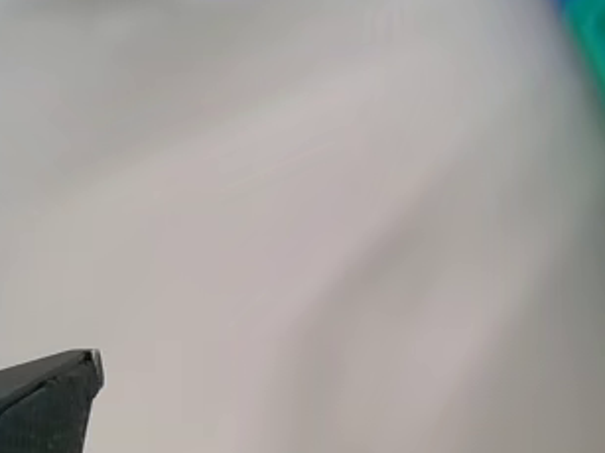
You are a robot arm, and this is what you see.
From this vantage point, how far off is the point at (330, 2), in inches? About 12.0 inches
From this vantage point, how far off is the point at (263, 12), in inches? About 12.0 inches
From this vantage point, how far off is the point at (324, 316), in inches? About 8.1 inches
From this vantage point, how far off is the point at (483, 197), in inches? About 9.0 inches
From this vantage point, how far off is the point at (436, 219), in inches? About 8.9 inches
